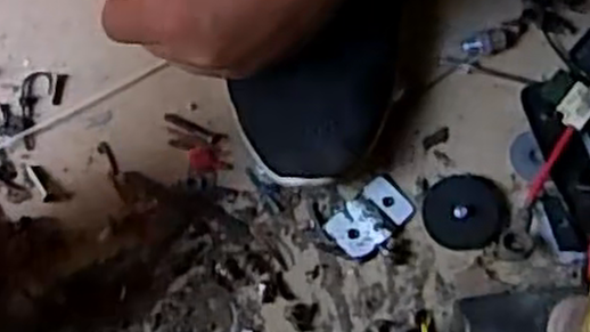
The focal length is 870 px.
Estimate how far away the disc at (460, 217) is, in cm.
46.7
